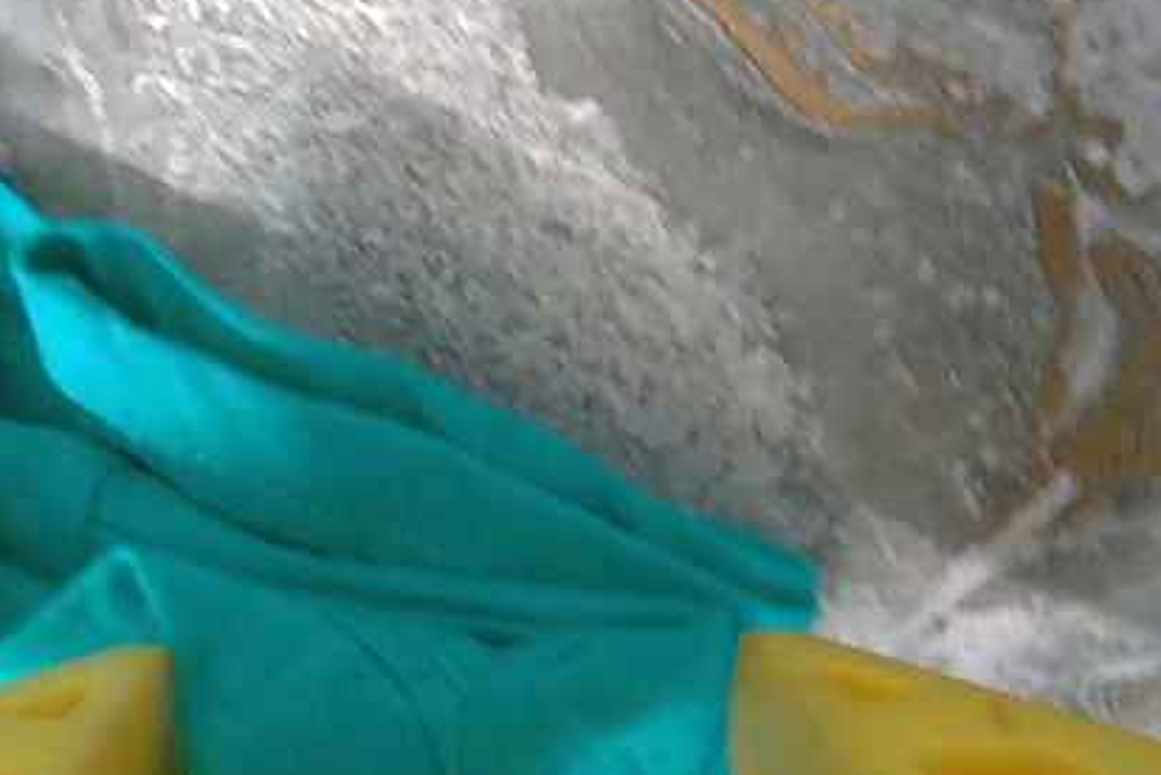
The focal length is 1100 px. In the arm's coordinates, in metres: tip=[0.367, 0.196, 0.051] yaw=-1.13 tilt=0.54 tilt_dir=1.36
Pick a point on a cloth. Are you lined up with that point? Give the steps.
Cloth: pixel (455, 641)
Where the gripper would land: (470, 681)
Offset right in the picture ≈ -0.004 m
Offset up in the picture ≈ 0.002 m
Picture right, in the arm's axes = (cos(yaw), sin(yaw)) = (cos(-1.13), sin(-1.13)) = (0.427, -0.904)
Picture up, in the arm's axes = (-sin(yaw), cos(yaw)) = (0.904, 0.427)
Move = offset right · picture right + offset up · picture up = -0.004 · (0.427, -0.904) + 0.002 · (0.904, 0.427) = (0.000, 0.004) m
Target = tip + move = (0.367, 0.196) + (0.000, 0.004) = (0.367, 0.200) m
Distance to move = √(0.000² + 0.004²) = 0.004 m
Lined up (within 0.02 m)? 0.004 < 0.02, so yes
